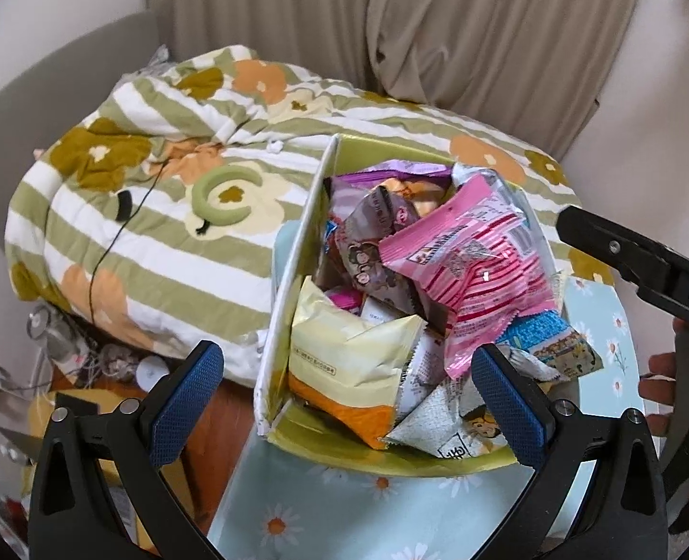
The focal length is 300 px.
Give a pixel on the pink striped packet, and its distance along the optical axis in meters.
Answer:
[473, 265], 0.171 meters

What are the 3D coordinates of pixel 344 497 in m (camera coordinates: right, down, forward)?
(-0.001, 0.209, 0.226)

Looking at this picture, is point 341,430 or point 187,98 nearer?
point 341,430

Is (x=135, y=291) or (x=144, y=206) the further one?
(x=144, y=206)

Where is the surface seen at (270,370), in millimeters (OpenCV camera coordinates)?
(-44, 54, 165)

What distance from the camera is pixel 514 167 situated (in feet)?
2.822

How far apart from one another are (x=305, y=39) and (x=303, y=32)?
38 millimetres

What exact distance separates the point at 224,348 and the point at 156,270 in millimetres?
223

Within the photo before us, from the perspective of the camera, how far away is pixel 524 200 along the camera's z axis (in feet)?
1.009

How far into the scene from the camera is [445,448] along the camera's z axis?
17.4 centimetres

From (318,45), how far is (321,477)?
141.8 centimetres

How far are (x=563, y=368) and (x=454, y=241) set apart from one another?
0.504 ft

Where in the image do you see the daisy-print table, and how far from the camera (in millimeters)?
(349, 509), 220 millimeters

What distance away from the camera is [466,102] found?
1.120m

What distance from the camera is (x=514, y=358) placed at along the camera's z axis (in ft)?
0.590

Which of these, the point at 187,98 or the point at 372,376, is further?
the point at 187,98

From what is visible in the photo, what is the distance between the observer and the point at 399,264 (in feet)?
0.622

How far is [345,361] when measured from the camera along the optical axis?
181mm

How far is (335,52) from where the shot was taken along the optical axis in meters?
1.001
